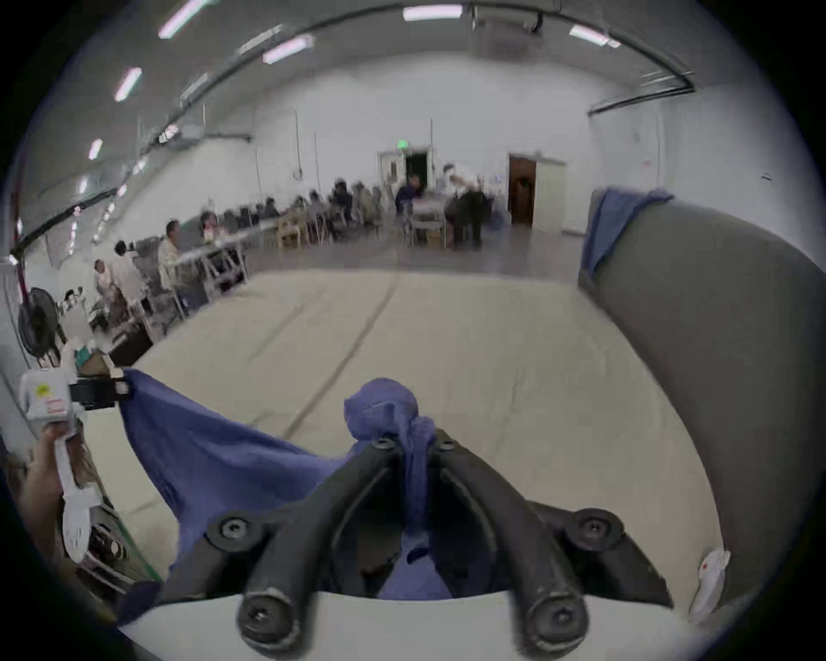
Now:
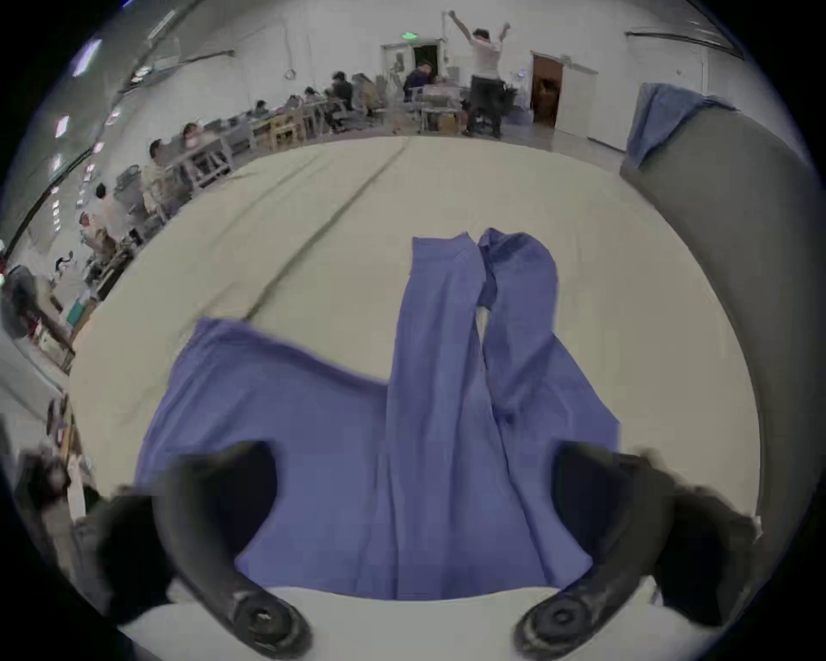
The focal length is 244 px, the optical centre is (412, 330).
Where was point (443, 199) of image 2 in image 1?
[416, 352]
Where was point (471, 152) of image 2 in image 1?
[444, 293]
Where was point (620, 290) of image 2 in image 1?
[540, 412]
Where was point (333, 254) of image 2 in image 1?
[340, 398]
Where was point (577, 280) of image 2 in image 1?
[504, 411]
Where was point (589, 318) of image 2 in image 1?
[507, 439]
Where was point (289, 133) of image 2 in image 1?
[294, 236]
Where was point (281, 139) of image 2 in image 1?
[287, 241]
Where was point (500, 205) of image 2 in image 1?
[458, 353]
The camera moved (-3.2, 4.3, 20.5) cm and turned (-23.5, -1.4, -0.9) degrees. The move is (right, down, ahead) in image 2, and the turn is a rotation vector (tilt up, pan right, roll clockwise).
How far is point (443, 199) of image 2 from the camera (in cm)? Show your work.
Same point in image 1: (416, 352)
Lens distortion: too large to triangulate
Depth ≈ 42.9 cm
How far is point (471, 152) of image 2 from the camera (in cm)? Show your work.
Same point in image 1: (444, 293)
Lens distortion: too large to triangulate
Depth ≈ 64.9 cm
